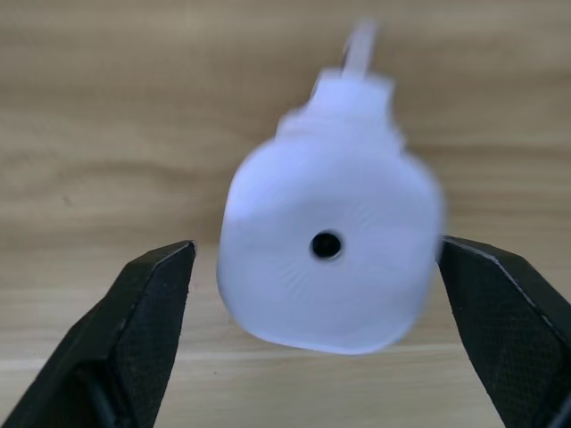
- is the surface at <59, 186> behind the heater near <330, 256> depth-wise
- Yes.
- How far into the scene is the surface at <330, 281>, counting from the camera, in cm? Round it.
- It's 9 cm away.
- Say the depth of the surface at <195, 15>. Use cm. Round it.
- Approximately 12 cm.
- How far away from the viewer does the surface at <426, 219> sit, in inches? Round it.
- Estimated at 3 in.
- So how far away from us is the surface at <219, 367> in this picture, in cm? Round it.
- Somewhere near 15 cm.
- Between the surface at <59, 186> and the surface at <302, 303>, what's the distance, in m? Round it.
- Around 0.10 m, point to point.
